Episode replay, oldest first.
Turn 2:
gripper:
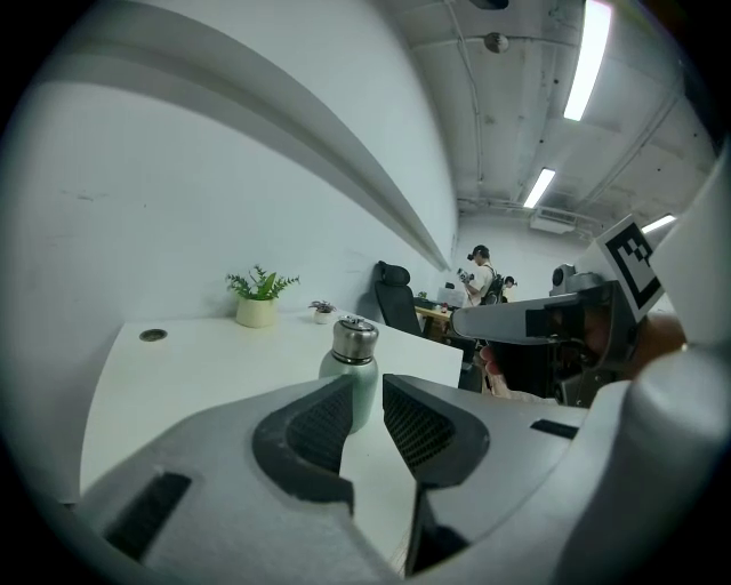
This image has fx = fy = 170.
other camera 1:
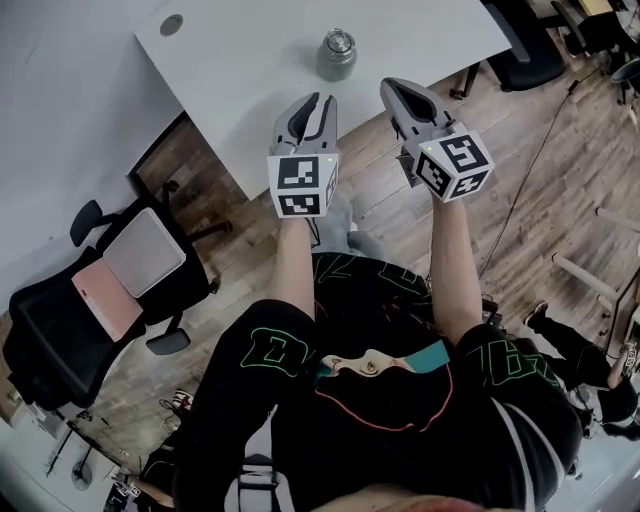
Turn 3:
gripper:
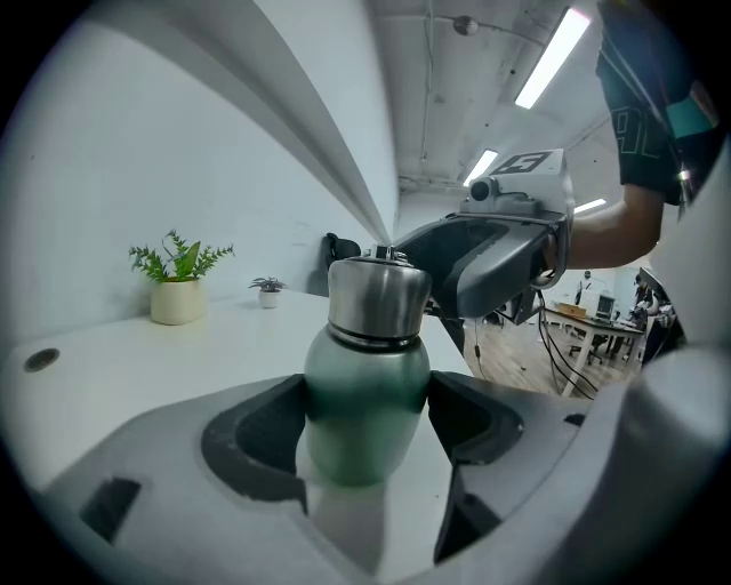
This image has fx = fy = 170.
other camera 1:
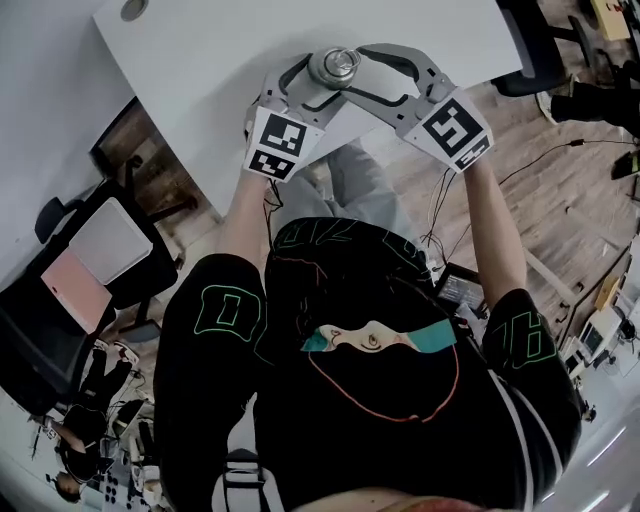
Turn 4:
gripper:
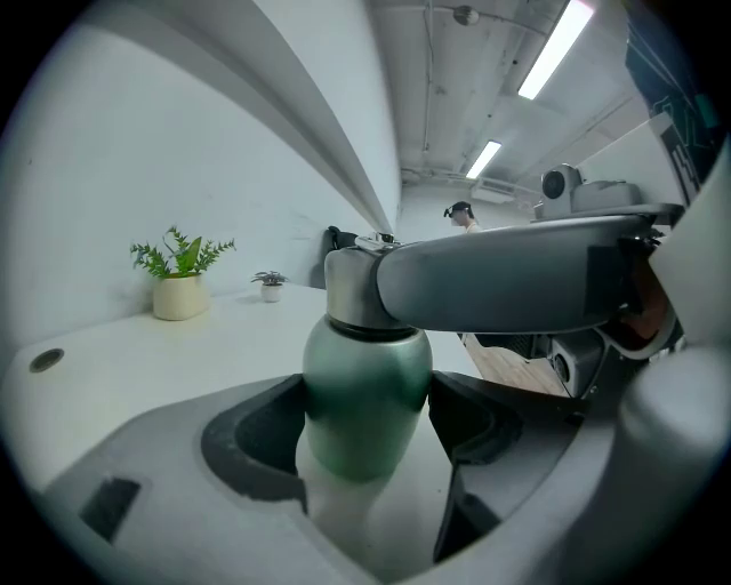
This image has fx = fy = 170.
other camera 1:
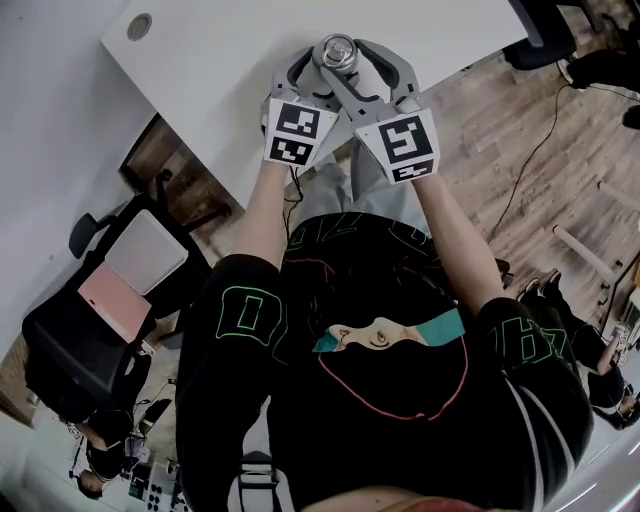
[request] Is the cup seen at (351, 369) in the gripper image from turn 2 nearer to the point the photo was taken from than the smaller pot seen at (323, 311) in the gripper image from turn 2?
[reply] Yes.
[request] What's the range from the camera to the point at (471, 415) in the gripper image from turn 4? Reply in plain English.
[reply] It's roughly 63 mm from the lens.
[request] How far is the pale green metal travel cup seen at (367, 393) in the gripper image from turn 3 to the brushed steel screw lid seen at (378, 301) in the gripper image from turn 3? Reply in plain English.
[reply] The distance is about 39 mm.
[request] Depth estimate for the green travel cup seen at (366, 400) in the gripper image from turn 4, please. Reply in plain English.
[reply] Depth: 80 mm.
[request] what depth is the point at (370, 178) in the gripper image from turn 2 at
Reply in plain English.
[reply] It's roughly 843 mm from the lens.
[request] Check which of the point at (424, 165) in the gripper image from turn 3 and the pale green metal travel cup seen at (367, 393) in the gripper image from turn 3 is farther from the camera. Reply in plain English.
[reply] The point at (424, 165) in the gripper image from turn 3 sits farther back.
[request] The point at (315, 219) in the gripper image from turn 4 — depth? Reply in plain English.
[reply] Around 876 mm.
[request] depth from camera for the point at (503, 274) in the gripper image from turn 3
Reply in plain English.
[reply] It's roughly 68 mm from the lens.
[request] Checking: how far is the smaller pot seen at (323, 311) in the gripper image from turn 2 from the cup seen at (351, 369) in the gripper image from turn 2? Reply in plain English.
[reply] Straight line: 424 mm.
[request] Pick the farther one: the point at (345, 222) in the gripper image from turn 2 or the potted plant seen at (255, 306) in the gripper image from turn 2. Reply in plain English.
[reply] I'd go with the point at (345, 222) in the gripper image from turn 2.
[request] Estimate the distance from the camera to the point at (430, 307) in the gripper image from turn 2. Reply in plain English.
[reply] Maybe 1696 mm.
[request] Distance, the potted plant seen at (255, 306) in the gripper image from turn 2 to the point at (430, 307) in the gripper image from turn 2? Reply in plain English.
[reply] roughly 1603 mm
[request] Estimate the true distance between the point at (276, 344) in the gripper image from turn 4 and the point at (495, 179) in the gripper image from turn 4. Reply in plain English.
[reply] My estimate is 4719 mm.
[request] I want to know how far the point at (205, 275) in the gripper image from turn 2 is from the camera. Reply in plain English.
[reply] It's about 385 mm away.
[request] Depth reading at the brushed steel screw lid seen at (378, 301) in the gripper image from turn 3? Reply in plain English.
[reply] Somewhere near 66 mm.
